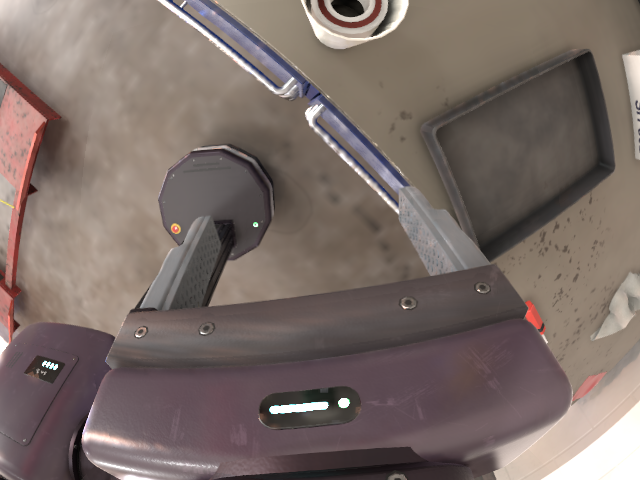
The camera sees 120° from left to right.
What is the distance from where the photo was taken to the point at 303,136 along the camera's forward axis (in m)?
1.392

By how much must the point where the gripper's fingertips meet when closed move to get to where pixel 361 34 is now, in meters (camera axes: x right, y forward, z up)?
(0.042, 0.050, 0.158)

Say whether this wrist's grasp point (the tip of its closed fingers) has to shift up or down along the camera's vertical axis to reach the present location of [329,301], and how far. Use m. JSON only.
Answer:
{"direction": "down", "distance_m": 0.028}

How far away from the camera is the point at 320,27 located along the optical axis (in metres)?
0.188

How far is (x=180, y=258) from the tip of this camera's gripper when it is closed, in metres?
0.070

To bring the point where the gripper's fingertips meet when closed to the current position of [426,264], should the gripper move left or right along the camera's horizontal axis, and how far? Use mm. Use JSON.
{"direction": "right", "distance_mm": 53}

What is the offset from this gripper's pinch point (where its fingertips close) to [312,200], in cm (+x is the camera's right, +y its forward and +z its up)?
(-3.0, 136.6, 18.6)

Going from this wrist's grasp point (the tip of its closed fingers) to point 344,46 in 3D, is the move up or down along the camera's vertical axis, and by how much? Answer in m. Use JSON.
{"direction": "up", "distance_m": 0.173}

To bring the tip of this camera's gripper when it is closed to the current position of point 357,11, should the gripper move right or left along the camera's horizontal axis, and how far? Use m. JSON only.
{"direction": "right", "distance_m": 0.048}

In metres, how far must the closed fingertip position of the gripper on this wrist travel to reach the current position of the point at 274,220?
1.421

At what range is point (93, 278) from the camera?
1.648 m

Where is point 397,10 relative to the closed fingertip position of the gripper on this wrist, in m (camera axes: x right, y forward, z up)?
(0.070, 0.032, 0.174)

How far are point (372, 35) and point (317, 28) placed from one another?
58 mm

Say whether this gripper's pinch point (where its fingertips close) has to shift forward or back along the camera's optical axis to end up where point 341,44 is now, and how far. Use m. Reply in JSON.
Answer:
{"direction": "forward", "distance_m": 0.069}

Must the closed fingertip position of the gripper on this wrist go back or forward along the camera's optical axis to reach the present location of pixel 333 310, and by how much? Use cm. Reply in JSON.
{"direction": "back", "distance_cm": 9.1}

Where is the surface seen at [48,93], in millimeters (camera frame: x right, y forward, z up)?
(-1574, 1130, 849)

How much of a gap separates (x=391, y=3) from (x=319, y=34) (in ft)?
0.230

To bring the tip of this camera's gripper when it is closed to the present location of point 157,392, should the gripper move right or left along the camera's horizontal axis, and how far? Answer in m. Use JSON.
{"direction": "left", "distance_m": 0.028}

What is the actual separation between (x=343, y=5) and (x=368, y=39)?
12.6 centimetres

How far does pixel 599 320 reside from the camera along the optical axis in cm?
51.9
